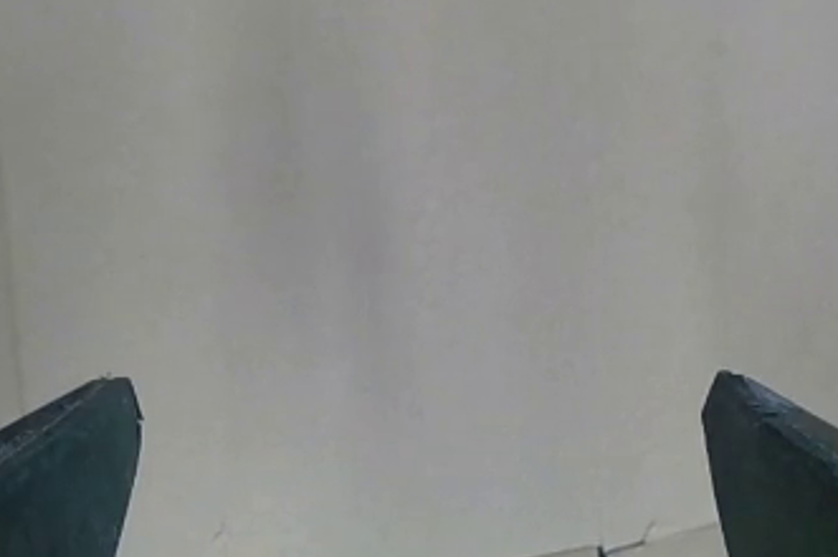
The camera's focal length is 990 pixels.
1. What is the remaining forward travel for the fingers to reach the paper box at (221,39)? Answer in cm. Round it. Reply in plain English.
Still 16 cm.
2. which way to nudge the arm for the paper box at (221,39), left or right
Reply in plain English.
The answer is left.
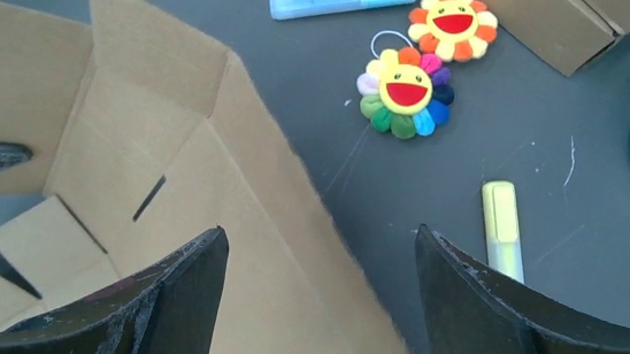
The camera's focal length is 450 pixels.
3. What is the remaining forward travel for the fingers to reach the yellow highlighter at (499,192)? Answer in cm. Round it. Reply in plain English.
Still 12 cm.
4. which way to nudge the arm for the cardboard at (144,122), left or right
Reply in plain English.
The answer is left.
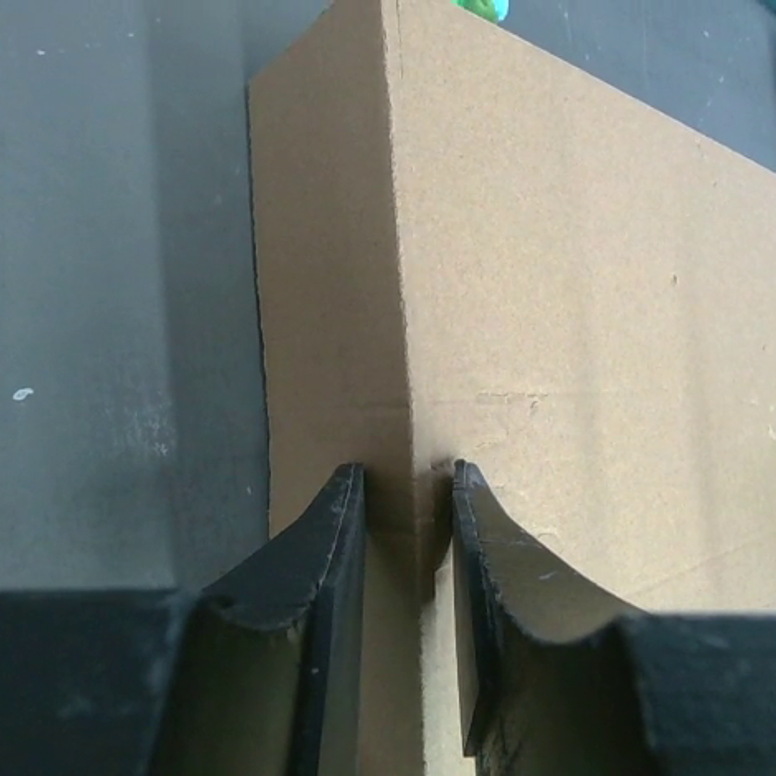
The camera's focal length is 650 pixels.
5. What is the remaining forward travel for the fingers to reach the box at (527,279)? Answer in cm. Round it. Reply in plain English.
Still 5 cm.
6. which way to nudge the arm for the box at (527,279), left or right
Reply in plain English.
The answer is right.
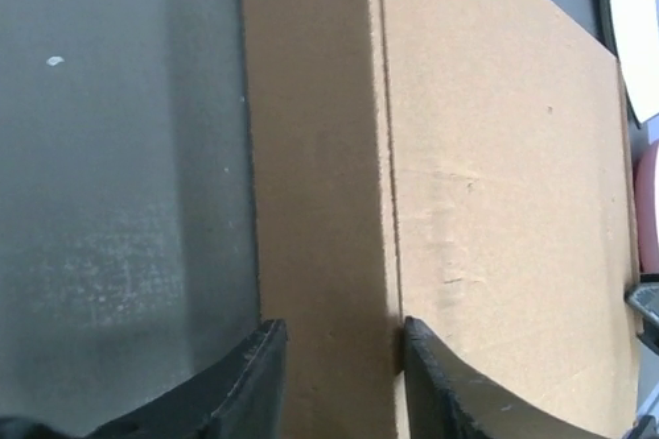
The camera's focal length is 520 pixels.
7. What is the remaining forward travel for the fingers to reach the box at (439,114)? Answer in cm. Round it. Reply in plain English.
Still 6 cm.
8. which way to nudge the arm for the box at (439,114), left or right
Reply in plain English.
The answer is right.
